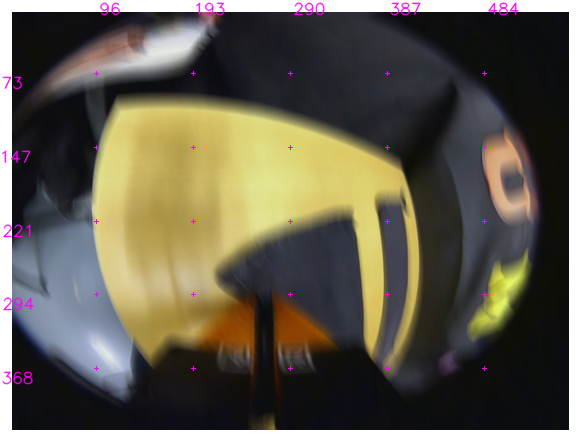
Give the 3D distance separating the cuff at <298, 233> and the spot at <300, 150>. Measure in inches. 4.8
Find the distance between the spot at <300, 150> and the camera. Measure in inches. 8.8
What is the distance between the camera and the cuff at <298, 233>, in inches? 7.3
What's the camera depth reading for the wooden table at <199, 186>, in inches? 5.4
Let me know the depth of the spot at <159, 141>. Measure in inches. 4.6
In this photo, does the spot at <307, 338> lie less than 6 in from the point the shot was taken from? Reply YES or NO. YES
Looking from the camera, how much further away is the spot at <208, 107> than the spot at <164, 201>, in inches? 1.5
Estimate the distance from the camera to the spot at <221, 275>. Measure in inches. 5.1
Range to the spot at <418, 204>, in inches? 19.9
